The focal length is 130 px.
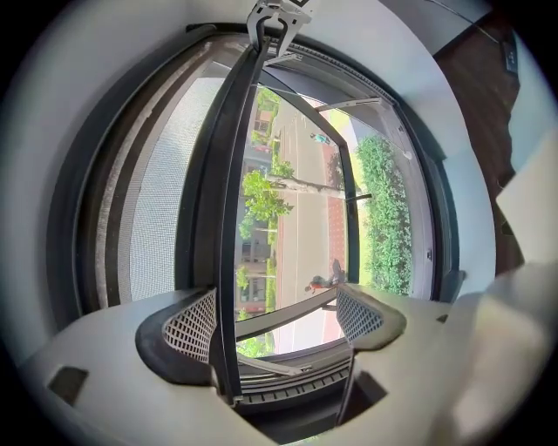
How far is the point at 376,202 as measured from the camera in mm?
3265

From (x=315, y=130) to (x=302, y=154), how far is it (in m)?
0.216

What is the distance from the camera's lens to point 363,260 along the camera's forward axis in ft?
11.543

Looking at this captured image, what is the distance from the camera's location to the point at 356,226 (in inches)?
22.75

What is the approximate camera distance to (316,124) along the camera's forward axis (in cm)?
54.1

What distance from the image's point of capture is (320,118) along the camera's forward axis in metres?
0.519

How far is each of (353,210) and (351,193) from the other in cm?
8.5

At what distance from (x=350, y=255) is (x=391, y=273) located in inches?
141.23

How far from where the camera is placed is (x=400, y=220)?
263.1cm

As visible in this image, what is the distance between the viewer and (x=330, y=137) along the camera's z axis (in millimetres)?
613

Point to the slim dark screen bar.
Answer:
(228, 200)

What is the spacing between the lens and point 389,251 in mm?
2881

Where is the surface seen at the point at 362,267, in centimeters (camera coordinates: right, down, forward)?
(249.1, 135.7, 352.1)

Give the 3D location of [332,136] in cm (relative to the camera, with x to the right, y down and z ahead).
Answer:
(28.3, -47.0, 61.0)

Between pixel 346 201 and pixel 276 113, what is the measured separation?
48.7 cm
